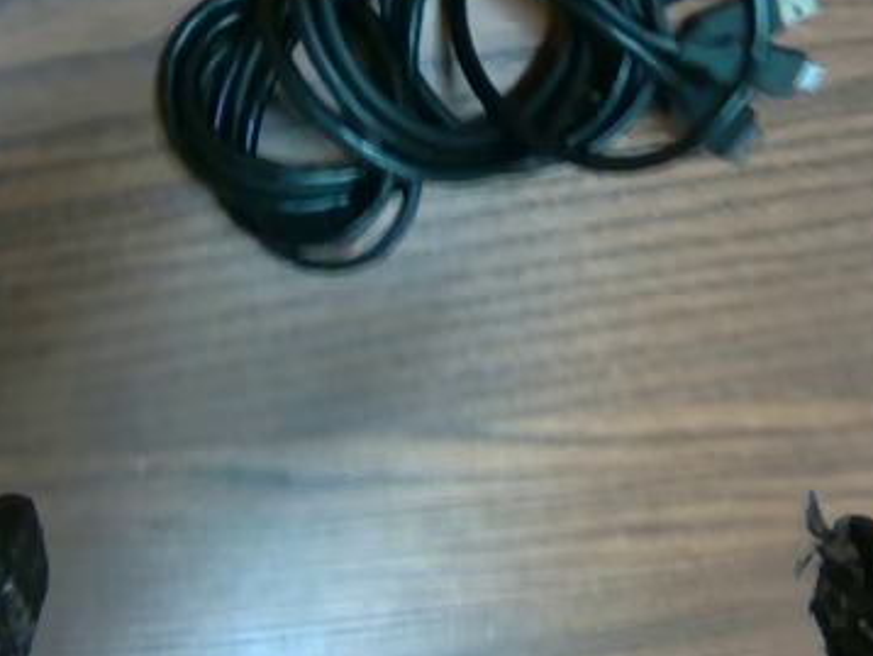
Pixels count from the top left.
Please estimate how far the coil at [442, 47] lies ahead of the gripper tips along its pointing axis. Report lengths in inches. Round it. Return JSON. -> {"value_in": 6}
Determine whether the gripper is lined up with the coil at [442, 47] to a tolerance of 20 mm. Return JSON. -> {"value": false}
